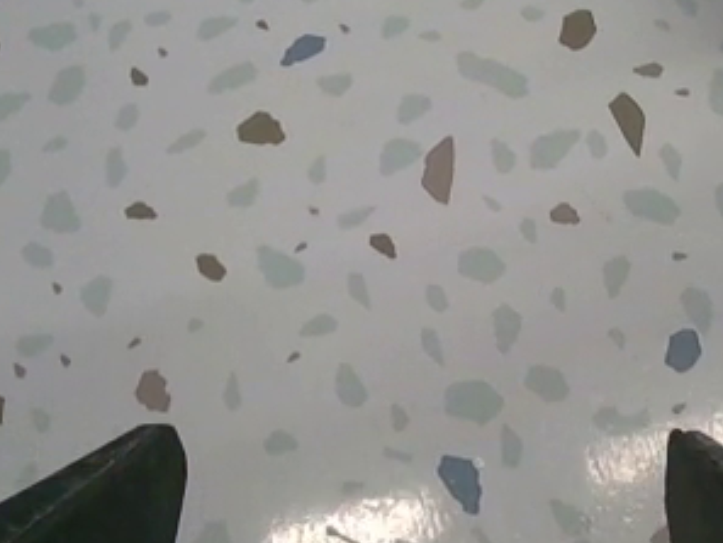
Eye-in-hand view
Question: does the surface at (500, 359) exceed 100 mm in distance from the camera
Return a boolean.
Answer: true

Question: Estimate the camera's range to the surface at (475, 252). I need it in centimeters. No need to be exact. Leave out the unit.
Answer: 35

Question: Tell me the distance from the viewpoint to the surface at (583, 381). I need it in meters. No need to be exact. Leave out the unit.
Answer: 0.32

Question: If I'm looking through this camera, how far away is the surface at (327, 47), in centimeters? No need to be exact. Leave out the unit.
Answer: 39

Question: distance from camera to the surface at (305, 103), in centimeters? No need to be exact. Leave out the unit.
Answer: 38

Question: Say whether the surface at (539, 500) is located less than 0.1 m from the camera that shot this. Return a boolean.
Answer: false

